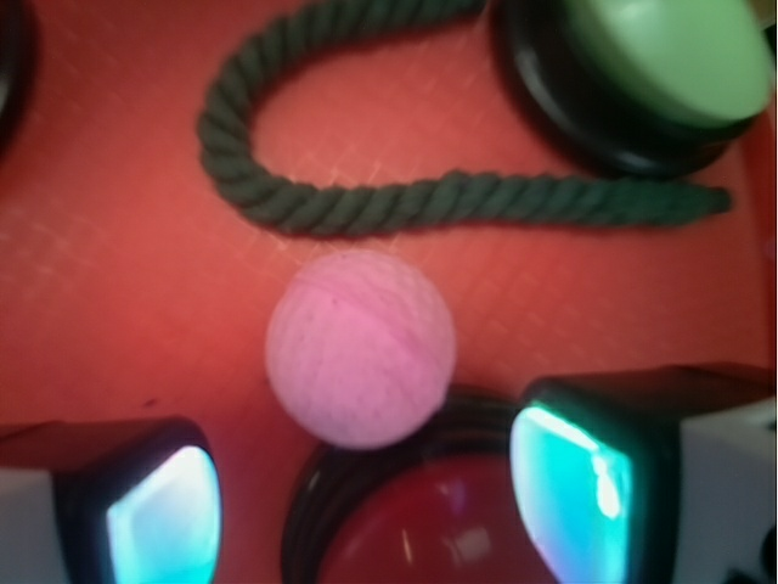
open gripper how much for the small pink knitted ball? 37mm
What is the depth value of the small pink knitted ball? 74mm
